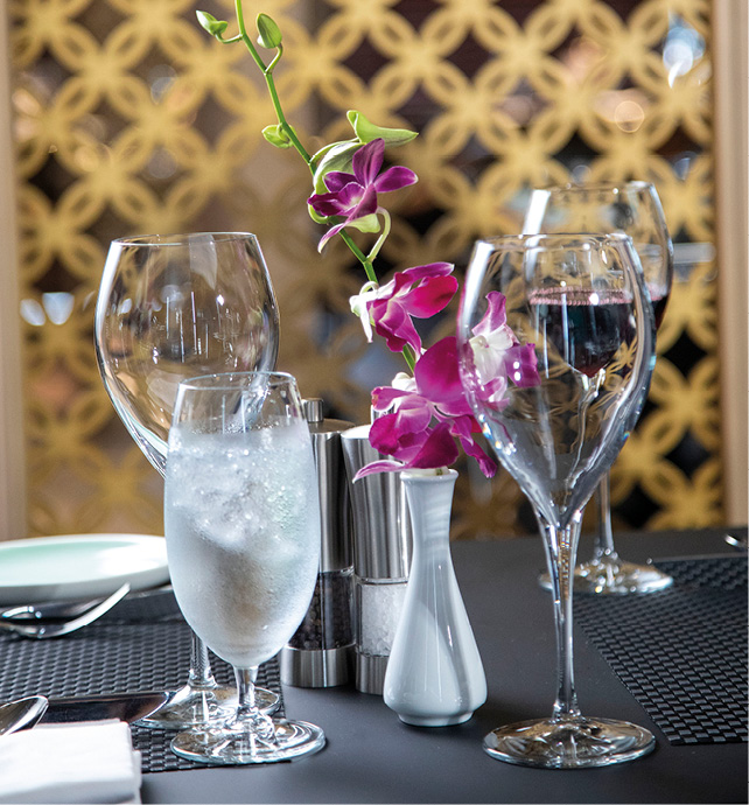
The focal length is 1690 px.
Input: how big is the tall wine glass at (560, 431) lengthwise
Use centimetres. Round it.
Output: approximately 21 centimetres
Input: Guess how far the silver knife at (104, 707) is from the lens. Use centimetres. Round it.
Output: approximately 76 centimetres
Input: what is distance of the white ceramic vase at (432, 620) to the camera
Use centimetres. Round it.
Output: approximately 75 centimetres
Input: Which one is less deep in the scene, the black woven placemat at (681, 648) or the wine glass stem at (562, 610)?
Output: the wine glass stem
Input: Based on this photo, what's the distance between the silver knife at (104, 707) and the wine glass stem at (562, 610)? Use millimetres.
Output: approximately 214 millimetres
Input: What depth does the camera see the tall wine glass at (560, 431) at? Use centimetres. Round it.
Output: approximately 68 centimetres
